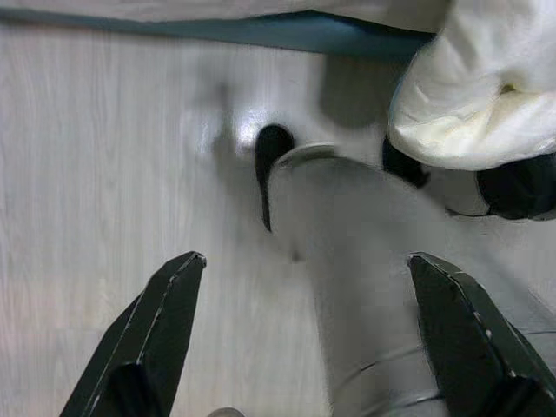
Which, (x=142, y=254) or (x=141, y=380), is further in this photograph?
(x=142, y=254)

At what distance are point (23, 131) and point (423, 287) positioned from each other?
667 mm

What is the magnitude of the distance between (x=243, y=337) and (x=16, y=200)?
46.3cm

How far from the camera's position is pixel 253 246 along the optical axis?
0.647 meters

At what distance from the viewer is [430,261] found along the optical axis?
0.100 meters

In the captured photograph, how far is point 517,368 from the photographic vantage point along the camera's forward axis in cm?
6.6

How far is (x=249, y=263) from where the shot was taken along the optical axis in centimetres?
65.2

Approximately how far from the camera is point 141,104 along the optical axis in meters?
0.576

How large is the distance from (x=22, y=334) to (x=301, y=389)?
52.7cm

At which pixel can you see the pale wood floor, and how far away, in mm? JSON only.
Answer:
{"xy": [96, 156], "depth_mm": 583}

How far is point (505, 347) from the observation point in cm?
7.0

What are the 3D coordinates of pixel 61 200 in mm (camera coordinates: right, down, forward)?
(-367, -8, 591)

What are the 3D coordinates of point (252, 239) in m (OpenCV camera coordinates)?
(-0.050, 0.062, 0.644)

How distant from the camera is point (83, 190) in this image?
0.591 m

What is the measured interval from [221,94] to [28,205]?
0.375 meters

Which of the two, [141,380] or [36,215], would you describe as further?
[36,215]

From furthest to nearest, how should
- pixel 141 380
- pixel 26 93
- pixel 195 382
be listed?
pixel 195 382 → pixel 26 93 → pixel 141 380

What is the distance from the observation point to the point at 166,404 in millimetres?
79
